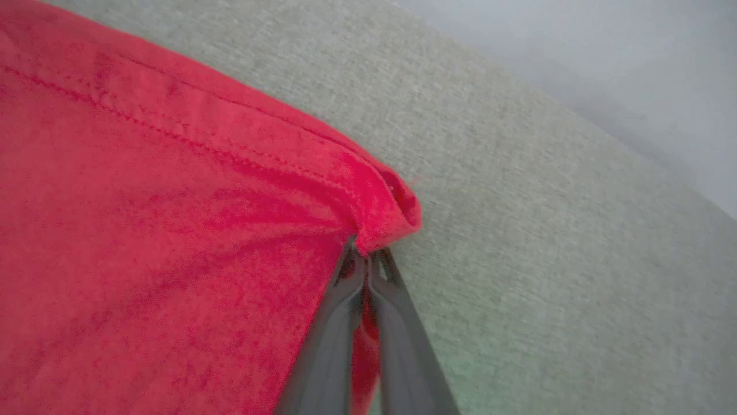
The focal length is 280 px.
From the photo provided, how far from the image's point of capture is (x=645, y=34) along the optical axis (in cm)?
19.3

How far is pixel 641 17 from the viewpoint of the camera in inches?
7.25

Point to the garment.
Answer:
(172,230)
